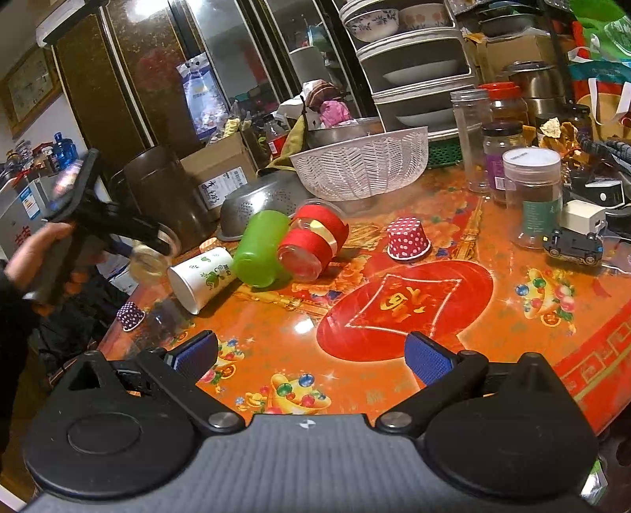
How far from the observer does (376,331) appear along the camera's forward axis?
0.779 ft

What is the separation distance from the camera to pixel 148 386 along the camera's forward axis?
0.247ft

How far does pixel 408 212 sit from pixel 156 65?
47.78 inches

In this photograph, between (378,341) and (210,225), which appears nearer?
(378,341)

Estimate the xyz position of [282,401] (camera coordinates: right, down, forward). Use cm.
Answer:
(-2.2, 10.7, 20.9)

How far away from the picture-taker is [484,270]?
24.3 cm

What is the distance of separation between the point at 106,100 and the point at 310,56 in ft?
3.03

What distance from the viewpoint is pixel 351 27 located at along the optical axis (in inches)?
16.48

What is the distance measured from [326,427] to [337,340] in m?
0.19

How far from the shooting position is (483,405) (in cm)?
5.4

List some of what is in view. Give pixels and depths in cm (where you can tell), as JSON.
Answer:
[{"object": "red polka-dot liner", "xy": [408, 238], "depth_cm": 29.0}, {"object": "green cup", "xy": [260, 248], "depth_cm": 33.7}, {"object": "paper cup", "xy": [201, 276], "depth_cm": 34.5}, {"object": "red-wrapped clear cup", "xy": [315, 242]}]

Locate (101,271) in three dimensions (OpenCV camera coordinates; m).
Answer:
(-1.140, 0.041, 1.297)

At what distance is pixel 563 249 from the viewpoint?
7.39 inches

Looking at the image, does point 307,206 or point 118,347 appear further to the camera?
point 118,347

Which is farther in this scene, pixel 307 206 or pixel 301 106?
pixel 301 106

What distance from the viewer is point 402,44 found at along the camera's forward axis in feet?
1.29

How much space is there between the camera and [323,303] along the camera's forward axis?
0.976 ft

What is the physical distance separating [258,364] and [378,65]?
56.9 cm
